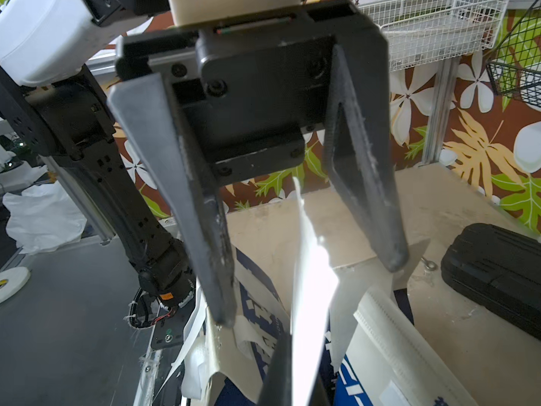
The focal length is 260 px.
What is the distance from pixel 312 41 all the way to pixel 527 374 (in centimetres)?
50.7

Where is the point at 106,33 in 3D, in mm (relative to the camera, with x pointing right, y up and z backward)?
(-140, 137, -232)

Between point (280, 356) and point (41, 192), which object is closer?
point (280, 356)

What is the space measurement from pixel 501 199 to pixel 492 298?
337 mm

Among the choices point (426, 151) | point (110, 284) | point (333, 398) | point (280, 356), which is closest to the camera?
point (280, 356)

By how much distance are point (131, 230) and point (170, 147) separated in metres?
0.399

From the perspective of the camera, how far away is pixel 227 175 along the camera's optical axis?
13.8 centimetres

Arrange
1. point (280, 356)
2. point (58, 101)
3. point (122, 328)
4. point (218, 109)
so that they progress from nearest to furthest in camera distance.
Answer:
point (280, 356), point (218, 109), point (58, 101), point (122, 328)

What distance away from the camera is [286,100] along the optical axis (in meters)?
0.115

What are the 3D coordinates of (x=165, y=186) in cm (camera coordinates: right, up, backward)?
(-3.2, 0.5, -8.3)

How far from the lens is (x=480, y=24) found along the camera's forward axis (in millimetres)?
464

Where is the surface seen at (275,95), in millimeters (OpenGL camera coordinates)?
(3, 44, -112)

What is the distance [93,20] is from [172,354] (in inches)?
18.52

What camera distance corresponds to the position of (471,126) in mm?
634

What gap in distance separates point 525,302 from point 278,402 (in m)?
0.475

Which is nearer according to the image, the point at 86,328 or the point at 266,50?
the point at 266,50

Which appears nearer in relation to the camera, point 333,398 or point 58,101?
point 333,398

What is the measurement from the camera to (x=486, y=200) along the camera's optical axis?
1.984ft

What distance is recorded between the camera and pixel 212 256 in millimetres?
79

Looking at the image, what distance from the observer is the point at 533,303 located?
0.340 metres

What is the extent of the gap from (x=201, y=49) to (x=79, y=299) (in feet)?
2.371

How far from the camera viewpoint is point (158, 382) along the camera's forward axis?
44.6 cm

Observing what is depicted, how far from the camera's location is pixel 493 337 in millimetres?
375
